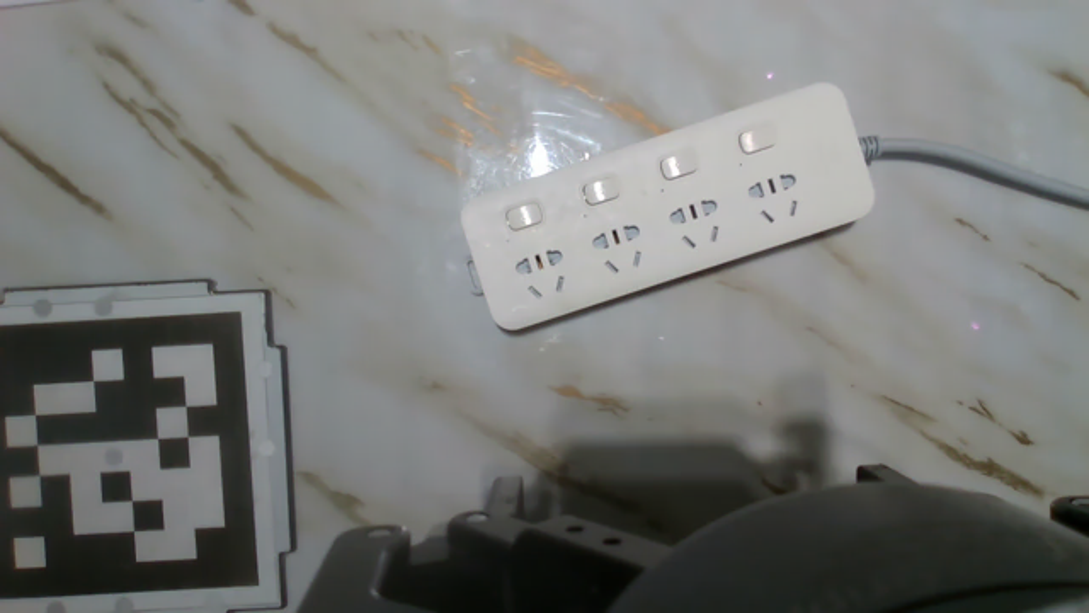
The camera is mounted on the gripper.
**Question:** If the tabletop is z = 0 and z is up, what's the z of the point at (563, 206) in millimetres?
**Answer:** 27

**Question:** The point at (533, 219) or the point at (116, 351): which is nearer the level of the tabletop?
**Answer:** point at (116, 351)

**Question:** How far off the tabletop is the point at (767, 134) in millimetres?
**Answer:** 29

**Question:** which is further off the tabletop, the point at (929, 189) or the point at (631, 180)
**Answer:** point at (631, 180)

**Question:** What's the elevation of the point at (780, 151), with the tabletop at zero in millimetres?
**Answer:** 29

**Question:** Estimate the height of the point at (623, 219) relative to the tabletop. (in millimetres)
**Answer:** 28

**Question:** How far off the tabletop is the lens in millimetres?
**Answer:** 426

